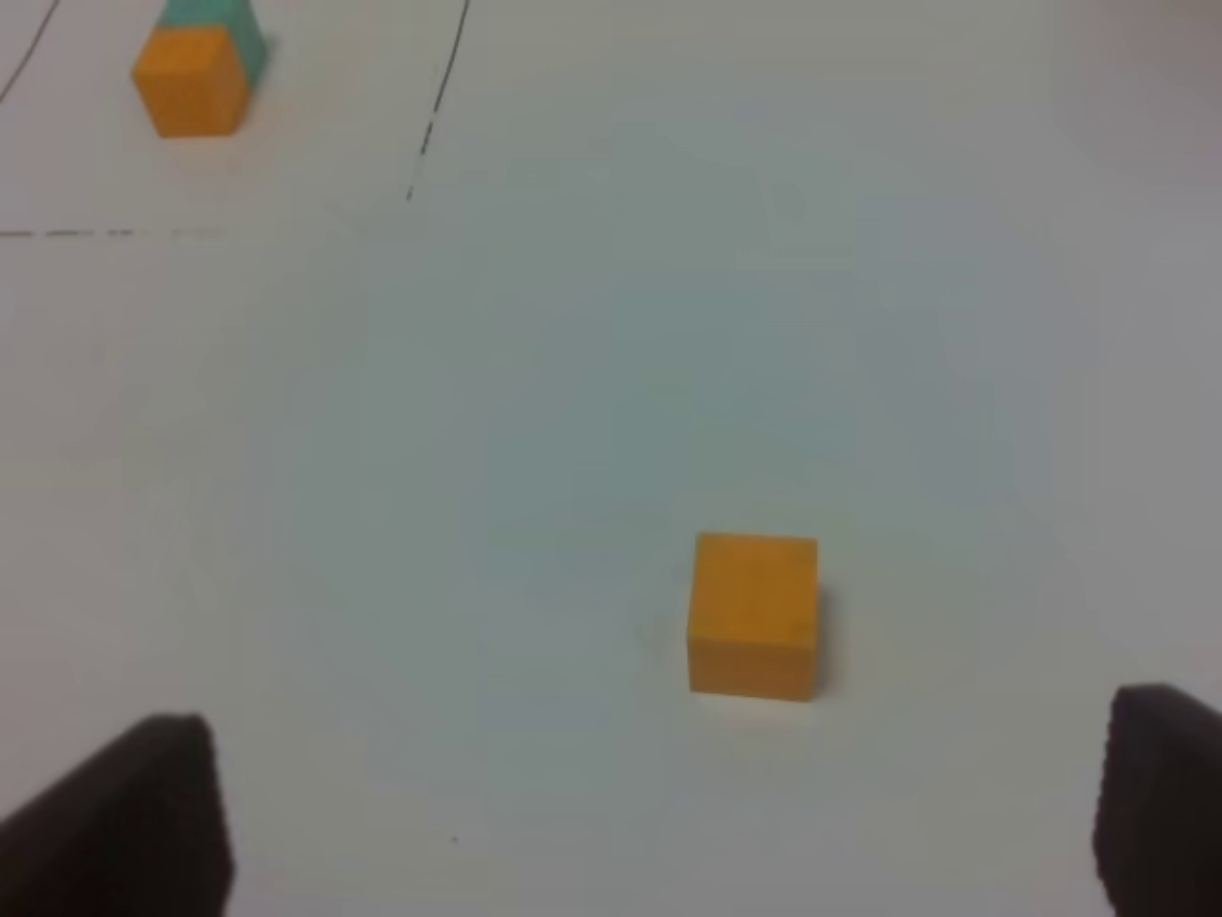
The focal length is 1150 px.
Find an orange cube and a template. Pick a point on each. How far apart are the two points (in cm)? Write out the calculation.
Orange cube: pixel (753, 614), depth ≈ 36.4 cm
Template: pixel (191, 65), depth ≈ 57.5 cm
Difference in the image plane ≈ 35.1 cm
Depth difference = 57.5 - 36.4 = 21.1 cm
Straight-line distance = sqrt(difference in the image plane^2 + depth difference^2) = sqrt(35.1^2 + 21.1^2) = 41.0 cm
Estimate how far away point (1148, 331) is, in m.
0.465
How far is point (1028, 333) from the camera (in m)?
0.470
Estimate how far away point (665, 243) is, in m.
0.524
